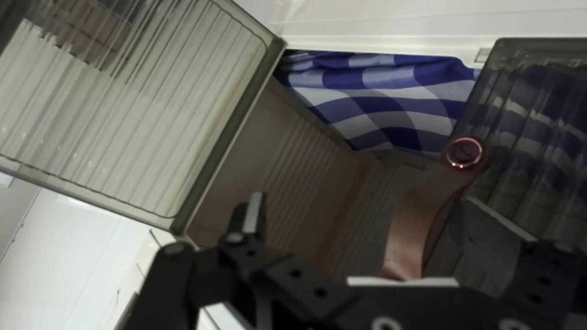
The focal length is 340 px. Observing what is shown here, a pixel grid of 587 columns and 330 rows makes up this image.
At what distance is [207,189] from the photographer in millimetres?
304

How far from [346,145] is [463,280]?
32.6 cm

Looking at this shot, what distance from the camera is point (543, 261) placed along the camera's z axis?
10.3cm

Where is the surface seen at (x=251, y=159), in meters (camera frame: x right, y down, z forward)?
(-0.046, -0.007, 0.375)

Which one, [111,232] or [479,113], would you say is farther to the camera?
[111,232]

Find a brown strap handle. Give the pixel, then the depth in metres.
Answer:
(409,224), 0.153 metres

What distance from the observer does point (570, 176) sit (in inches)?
5.56

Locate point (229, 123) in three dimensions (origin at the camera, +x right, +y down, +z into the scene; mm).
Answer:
(-57, -37, 304)

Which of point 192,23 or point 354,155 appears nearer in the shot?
point 192,23

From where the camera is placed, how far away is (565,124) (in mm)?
148

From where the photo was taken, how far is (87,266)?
1.088m

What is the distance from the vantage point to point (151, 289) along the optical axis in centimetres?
9.1

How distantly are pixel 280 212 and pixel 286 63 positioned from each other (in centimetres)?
18.7

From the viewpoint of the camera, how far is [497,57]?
16.9 cm

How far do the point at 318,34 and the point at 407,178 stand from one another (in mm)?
280

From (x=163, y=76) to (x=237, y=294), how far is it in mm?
218

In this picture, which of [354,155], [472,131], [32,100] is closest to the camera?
[472,131]

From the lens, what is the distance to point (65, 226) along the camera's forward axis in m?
1.307
